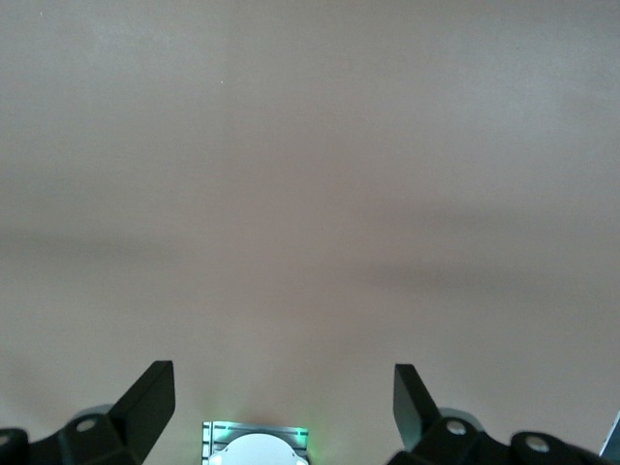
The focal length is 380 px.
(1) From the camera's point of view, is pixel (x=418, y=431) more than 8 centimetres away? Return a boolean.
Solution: True
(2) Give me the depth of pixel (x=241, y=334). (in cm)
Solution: About 62.9 centimetres
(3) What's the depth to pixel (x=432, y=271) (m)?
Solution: About 0.594 metres
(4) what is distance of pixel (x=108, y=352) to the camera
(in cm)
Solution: About 63.8 centimetres
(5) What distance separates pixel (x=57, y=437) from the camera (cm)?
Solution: About 10.0 centimetres
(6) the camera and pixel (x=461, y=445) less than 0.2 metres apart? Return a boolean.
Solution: True
